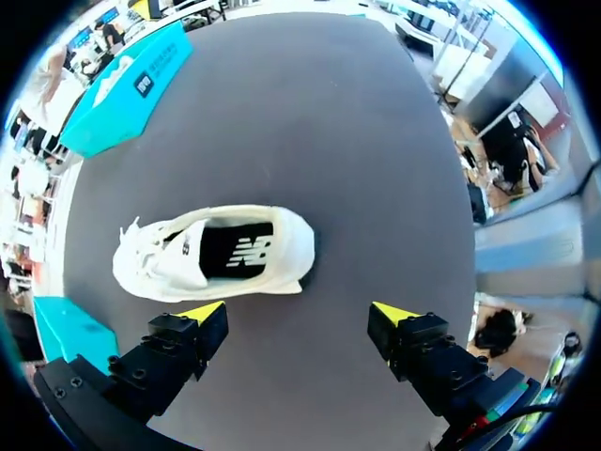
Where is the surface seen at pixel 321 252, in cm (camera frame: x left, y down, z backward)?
(-2.8, 2.7, -24.3)

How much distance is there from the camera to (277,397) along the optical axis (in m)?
0.204

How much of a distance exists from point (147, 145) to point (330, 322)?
1.470 ft

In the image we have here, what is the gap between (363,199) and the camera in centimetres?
25.5

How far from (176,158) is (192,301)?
0.232m

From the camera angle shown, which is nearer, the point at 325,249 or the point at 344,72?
the point at 325,249

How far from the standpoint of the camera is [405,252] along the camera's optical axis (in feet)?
0.789

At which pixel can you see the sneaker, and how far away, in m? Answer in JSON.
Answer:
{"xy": [217, 255], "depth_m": 0.199}

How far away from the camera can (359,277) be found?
236 mm

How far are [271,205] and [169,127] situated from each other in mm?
279

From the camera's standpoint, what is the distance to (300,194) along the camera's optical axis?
0.844ft

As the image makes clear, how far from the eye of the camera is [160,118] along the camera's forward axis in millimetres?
298

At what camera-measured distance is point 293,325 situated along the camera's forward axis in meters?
0.226

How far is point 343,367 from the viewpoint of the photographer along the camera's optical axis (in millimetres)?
213

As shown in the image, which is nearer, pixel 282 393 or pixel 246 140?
pixel 282 393

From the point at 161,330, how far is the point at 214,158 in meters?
0.272

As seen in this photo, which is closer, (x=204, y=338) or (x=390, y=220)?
(x=204, y=338)

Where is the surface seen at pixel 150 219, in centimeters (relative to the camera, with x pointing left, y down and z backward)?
(23.8, -1.7, -25.5)
